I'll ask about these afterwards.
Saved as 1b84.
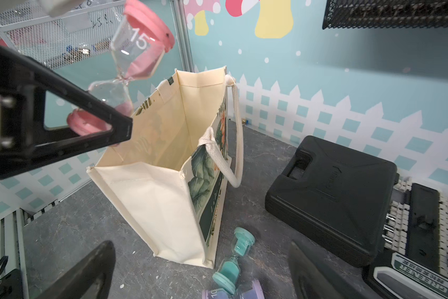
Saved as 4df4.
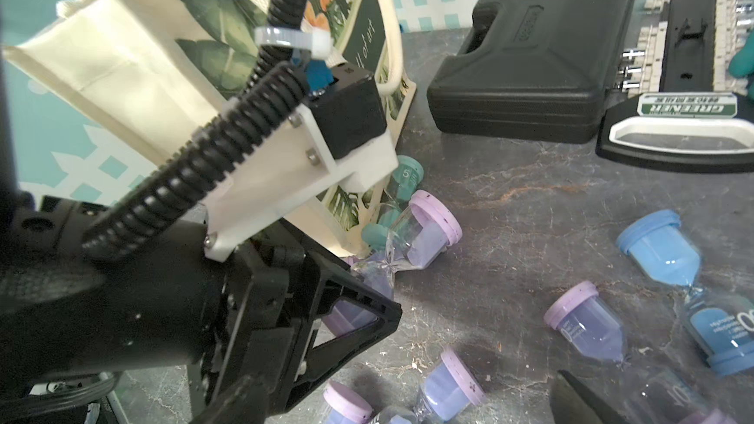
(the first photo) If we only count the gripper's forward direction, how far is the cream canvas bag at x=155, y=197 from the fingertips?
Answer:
11.8 cm
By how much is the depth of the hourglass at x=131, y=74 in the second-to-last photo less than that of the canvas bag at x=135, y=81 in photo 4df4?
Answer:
6.4 cm
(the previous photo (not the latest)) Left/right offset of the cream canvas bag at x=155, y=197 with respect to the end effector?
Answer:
6.2 cm to the left
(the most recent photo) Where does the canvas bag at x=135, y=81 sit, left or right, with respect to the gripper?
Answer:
left
